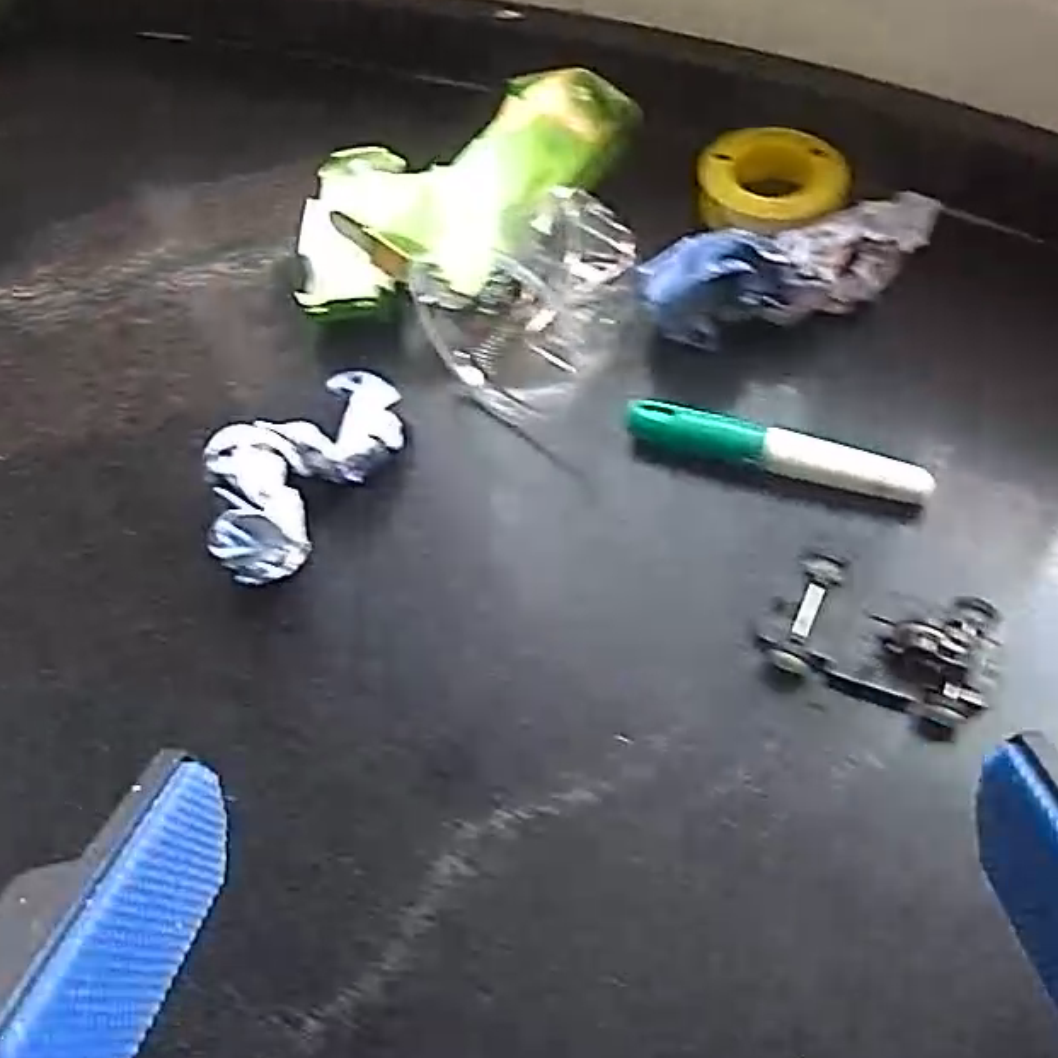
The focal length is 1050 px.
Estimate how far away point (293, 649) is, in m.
0.317
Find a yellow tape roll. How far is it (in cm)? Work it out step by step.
Pixel: (765, 176)
Edges: (697, 178), (849, 178)
Apparent size = 849 - 697 = 152 px
Actual size: about 5.9 cm
Distance from the camera = focal length * actual size / apparent size = 1050 * 5.9 / 152 = 40.8 cm
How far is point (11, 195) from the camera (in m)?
0.484
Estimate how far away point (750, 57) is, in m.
0.404
